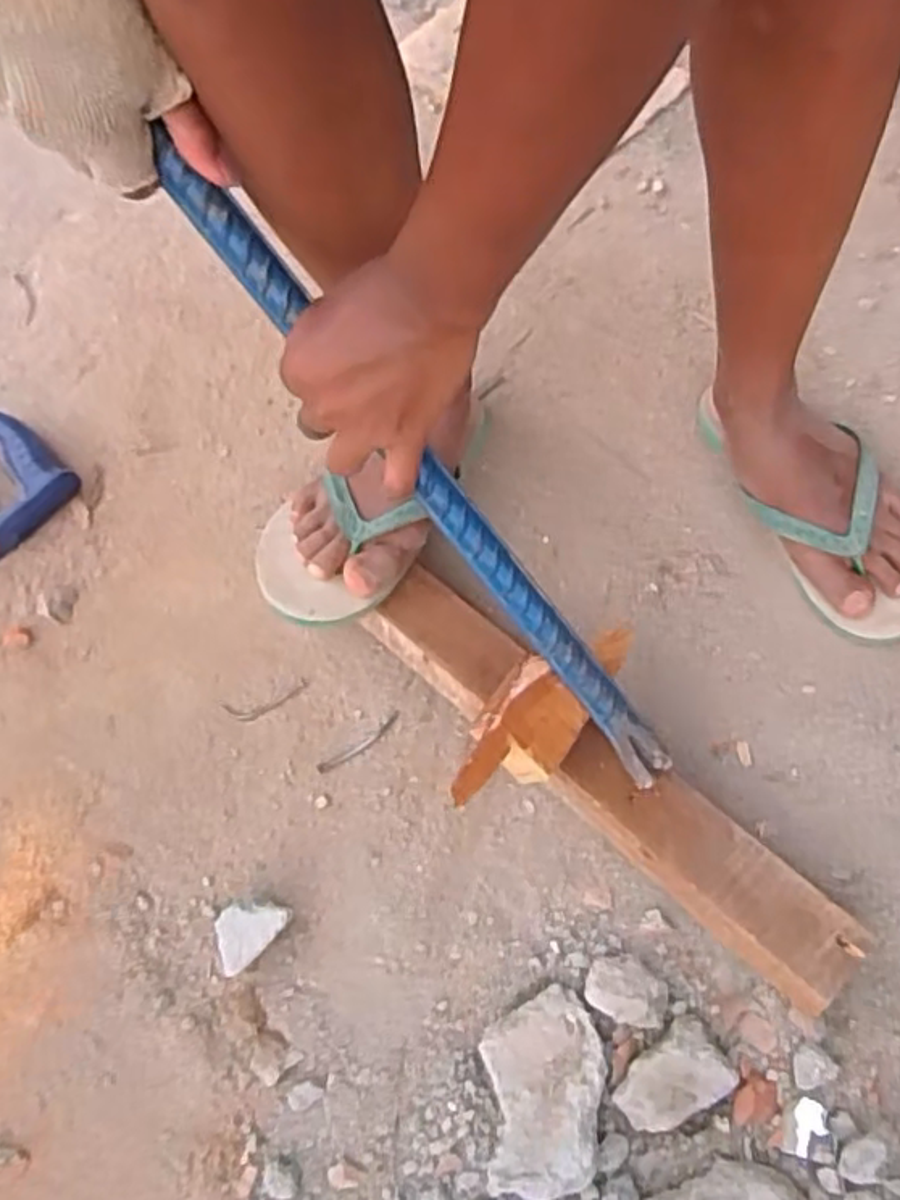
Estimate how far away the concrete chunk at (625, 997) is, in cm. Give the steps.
Opposite edges: (583, 992), (668, 993)
Actual size ≈ 5.4 cm
Size in the image = sqrt((668 - 583)^2 + (993 - 992)^2) = 85 px
Focal length ≈ 900 px
Distance = focal length * actual size / size in the image = 900 * 5.4 / 85 = 57.2 cm
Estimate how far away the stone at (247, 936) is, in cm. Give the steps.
Opposite edges: (284, 906), (222, 975)
Actual size ≈ 6.1 cm
Size in the image = sqrt((284 - 222)^2 + (975 - 906)^2) = 93 px
Distance = focal length * actual size / size in the image = 900 * 6.1 / 93 = 59.0 cm
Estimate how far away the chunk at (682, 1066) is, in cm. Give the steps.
Opposite edges: (624, 1115), (717, 1048)
Actual size ≈ 6.8 cm
Size in the image = sqrt((717 - 624)^2 + (1115 - 1048)^2) = 115 px
Distance = focal length * actual size / size in the image = 900 * 6.8 / 115 = 53.2 cm
